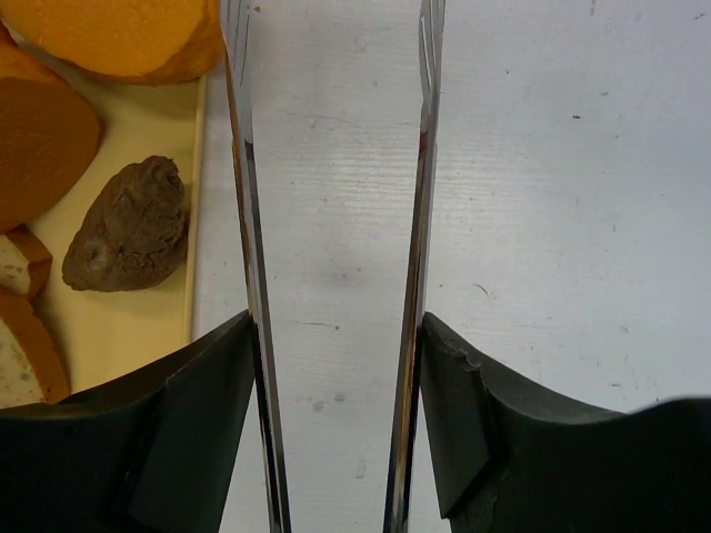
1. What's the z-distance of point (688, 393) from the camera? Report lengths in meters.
0.281 meters
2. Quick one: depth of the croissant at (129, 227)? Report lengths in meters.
0.219 meters
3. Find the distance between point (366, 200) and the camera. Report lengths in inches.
11.1 inches
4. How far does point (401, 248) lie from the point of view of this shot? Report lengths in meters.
0.283 meters
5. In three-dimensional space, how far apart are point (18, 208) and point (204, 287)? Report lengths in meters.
0.119 meters
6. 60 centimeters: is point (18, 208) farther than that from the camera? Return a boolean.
False
